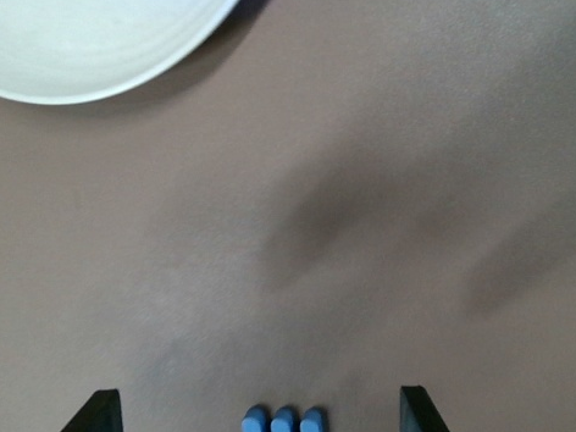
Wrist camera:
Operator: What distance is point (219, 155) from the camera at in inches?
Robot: 7.8 inches
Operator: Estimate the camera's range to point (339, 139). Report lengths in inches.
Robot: 7.4 inches
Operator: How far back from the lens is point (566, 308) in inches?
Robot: 7.1 inches
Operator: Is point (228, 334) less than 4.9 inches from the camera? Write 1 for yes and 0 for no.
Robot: 0
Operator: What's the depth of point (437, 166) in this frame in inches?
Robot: 7.1 inches
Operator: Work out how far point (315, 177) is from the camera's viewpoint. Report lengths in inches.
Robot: 7.6 inches
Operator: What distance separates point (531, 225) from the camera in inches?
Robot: 7.0 inches
